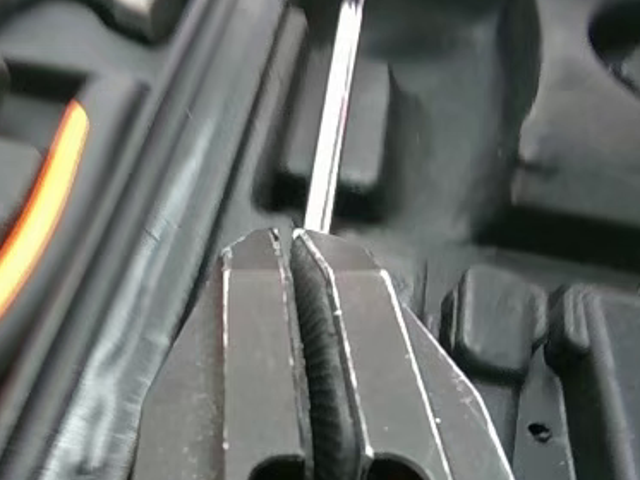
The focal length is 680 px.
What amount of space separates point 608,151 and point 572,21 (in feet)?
0.134

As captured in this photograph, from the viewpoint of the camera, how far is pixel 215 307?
0.230ft

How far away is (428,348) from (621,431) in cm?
5.0

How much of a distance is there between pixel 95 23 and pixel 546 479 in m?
0.142

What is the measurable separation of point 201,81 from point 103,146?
0.026 m

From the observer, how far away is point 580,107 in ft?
0.498

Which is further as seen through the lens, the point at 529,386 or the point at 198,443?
the point at 529,386

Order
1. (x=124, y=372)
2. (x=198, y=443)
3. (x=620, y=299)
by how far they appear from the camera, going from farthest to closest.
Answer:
(x=620, y=299) > (x=124, y=372) > (x=198, y=443)

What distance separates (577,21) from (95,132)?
11.7 centimetres

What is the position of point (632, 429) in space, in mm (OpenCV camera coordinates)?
(46, 28, 101)

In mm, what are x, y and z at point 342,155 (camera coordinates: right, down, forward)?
(4, -17, 142)

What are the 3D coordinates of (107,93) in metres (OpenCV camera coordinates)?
(-0.041, -0.028, 0.127)

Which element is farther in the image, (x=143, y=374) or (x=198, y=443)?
(x=143, y=374)

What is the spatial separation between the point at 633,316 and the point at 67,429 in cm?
9.2

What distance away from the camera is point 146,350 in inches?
3.61

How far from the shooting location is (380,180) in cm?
14.2

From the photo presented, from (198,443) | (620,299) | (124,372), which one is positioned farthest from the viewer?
(620,299)

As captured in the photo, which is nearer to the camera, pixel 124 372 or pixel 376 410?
pixel 376 410

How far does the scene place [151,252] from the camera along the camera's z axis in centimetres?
10.3

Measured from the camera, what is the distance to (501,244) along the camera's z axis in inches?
5.71

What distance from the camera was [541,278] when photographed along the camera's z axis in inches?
5.55

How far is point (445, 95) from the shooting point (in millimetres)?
174

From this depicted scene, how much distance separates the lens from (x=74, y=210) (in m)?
0.105
